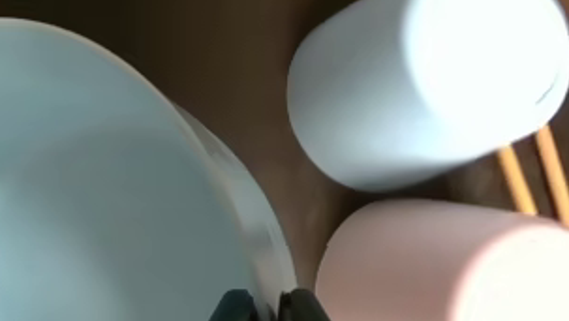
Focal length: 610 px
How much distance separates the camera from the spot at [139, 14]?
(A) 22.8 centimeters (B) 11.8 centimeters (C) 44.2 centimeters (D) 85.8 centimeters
A
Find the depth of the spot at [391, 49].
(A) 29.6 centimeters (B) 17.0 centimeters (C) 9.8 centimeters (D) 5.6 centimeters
B
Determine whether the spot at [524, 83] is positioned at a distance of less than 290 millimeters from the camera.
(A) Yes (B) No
A
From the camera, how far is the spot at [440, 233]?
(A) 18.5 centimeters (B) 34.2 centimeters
A
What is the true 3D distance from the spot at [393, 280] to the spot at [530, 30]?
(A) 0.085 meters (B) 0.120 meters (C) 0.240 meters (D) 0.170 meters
A
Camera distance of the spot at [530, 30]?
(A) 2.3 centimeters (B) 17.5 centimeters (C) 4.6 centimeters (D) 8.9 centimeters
B
